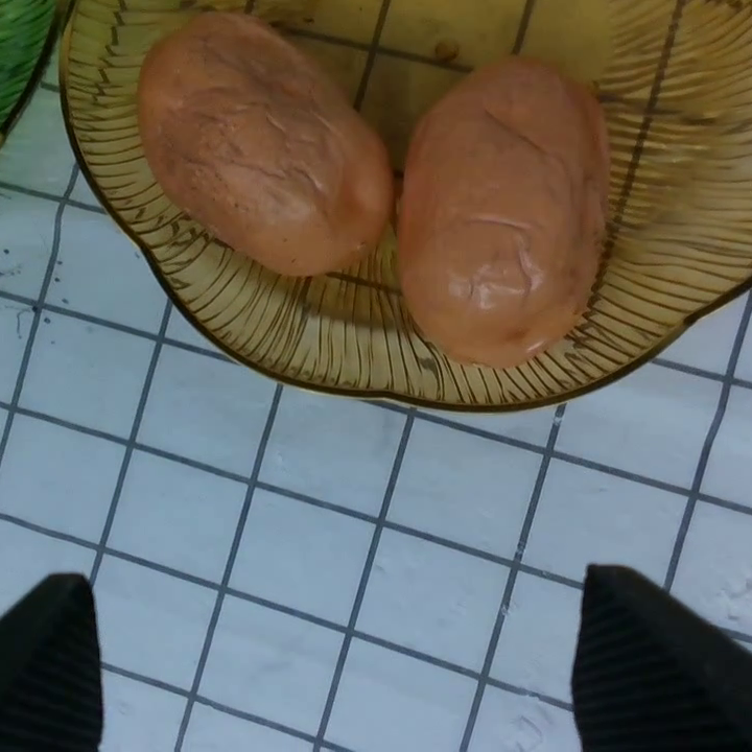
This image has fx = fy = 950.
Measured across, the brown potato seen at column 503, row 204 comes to 60 millimeters.
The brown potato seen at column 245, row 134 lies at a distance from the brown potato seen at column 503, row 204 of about 78 millimeters.
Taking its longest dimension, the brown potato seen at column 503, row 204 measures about 91 millimeters.
